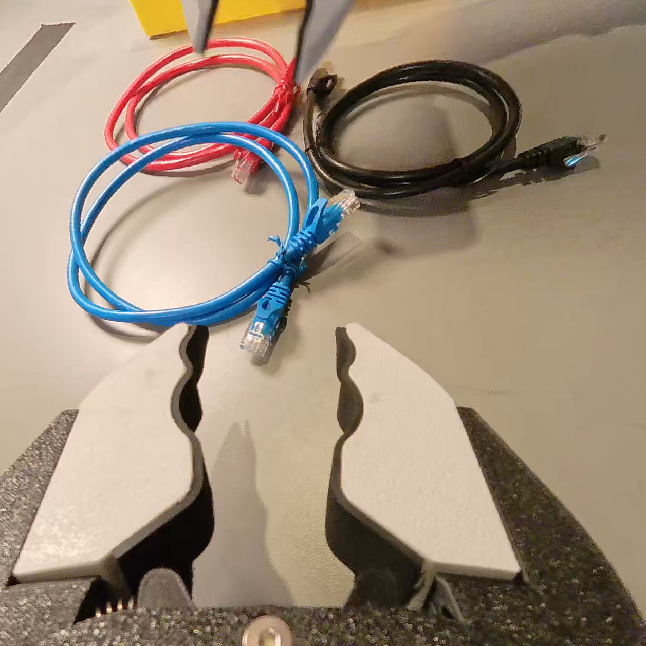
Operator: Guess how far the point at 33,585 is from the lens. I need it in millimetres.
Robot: Somewhere near 51mm.
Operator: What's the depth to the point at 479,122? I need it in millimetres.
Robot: Approximately 276mm.
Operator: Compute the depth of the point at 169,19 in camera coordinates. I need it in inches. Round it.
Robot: Estimated at 16in.
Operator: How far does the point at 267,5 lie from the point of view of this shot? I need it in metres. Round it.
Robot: About 0.39m.
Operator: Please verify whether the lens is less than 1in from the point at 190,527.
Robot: no
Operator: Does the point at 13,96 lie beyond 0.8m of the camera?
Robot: no
